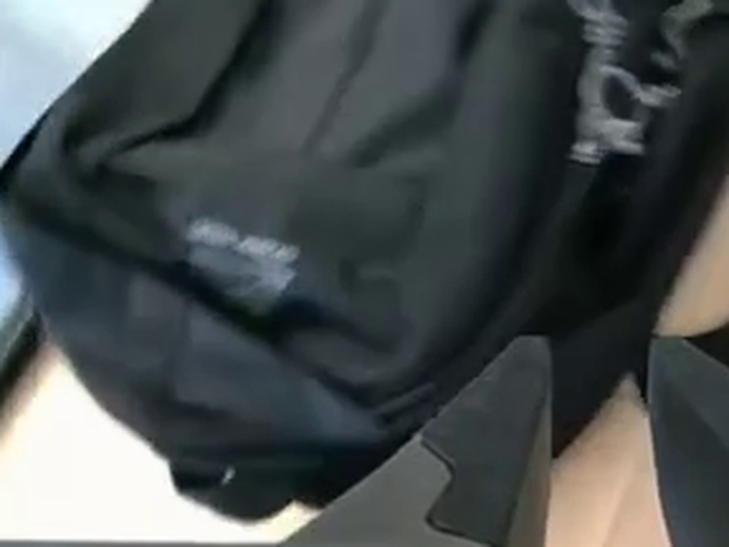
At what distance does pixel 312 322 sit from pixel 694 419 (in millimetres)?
269

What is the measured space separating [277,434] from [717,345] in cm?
19.2

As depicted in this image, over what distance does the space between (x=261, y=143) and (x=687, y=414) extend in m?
0.34

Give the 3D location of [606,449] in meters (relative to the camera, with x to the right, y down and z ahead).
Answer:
(0.109, 0.080, 0.362)

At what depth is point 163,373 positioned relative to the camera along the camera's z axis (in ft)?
1.23

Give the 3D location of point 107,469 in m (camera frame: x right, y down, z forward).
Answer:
(-0.133, 0.104, 0.474)

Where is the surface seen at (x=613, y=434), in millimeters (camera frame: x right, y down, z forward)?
(113, 74, 363)

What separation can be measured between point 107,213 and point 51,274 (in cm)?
3.5

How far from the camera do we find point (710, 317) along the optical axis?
0.35 metres

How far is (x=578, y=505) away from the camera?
0.36m

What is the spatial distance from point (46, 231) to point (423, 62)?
0.18 m

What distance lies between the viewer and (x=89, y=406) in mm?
499

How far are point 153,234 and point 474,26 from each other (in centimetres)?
17.6

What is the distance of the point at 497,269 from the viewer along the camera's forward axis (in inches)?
12.68

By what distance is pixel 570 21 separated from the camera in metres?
0.35

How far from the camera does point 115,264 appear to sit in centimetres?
38.5

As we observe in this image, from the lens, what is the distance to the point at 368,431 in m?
0.33

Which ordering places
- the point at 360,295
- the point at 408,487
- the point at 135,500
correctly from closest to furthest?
the point at 408,487, the point at 360,295, the point at 135,500

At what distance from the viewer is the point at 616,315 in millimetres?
338

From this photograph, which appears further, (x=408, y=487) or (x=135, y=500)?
(x=135, y=500)

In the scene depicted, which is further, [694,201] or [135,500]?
[135,500]

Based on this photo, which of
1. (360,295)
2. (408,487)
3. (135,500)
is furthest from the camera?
(135,500)
